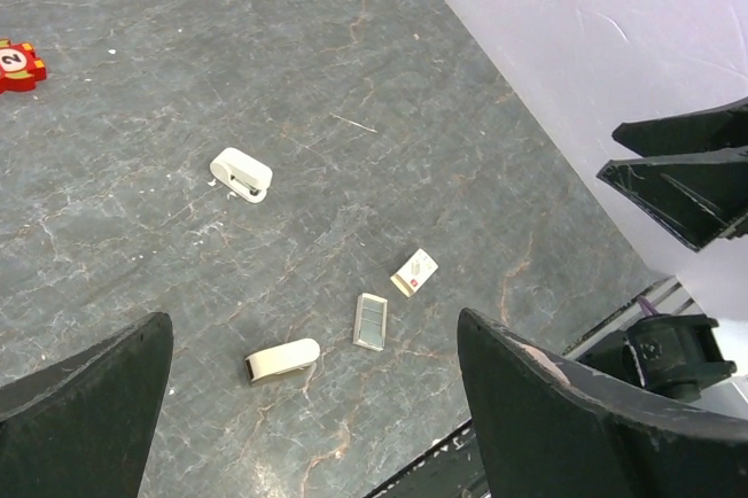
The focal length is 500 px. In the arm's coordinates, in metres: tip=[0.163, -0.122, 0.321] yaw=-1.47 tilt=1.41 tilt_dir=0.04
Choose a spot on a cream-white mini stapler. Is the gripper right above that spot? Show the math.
Cream-white mini stapler: pixel (238, 169)
Spot straight below the gripper: (181, 459)
Gap right in the image ≈ 0.019 m
Gap up in the image ≈ 0.281 m
Image right, in the arm's axes = (cos(yaw), sin(yaw)) = (cos(-1.47), sin(-1.47)) = (0.101, -0.995)
Image up, in the arm's axes = (-sin(yaw), cos(yaw)) = (0.995, 0.101)
Move = gap right × image right + gap up × image up = 0.019 × (0.101, -0.995) + 0.281 × (0.995, 0.101) = (0.282, 0.009) m
Goal = tip + move = (0.163, -0.122) + (0.282, 0.009) = (0.445, -0.113) m
Length of the move = √(0.282² + 0.009²) = 0.282 m
Lined up (within 0.02 m)? 0.282 ≥ 0.02, so no
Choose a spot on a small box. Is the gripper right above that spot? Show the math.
Small box: pixel (420, 266)
Spot straight below the gripper: (181, 459)
Gap right in the image ≈ 0.243 m
Gap up in the image ≈ 0.216 m
Image right, in the arm's axes = (cos(yaw), sin(yaw)) = (cos(-1.47), sin(-1.47)) = (0.101, -0.995)
Image up, in the arm's axes = (-sin(yaw), cos(yaw)) = (0.995, 0.101)
Move = gap right × image right + gap up × image up = 0.243 × (0.101, -0.995) + 0.216 × (0.995, 0.101) = (0.239, -0.220) m
Goal = tip + move = (0.163, -0.122) + (0.239, -0.220) = (0.402, -0.342) m
Length of the move = √(0.239² + (-0.220)²) = 0.325 m
Lined up (within 0.02 m)? 0.325 ≥ 0.02, so no
